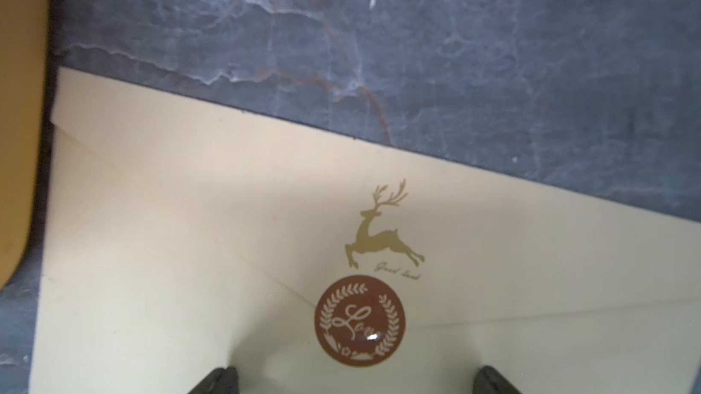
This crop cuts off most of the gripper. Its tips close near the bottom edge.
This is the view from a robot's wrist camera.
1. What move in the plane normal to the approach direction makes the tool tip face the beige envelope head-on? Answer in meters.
Move 0.061 metres left and 0.035 metres up.
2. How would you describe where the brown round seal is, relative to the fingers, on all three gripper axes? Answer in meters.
The fingertips need to go 0.001 metres right, 0.016 metres up and 0.009 metres forward.
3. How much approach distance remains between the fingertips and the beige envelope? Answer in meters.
I'd say 0.018 metres.
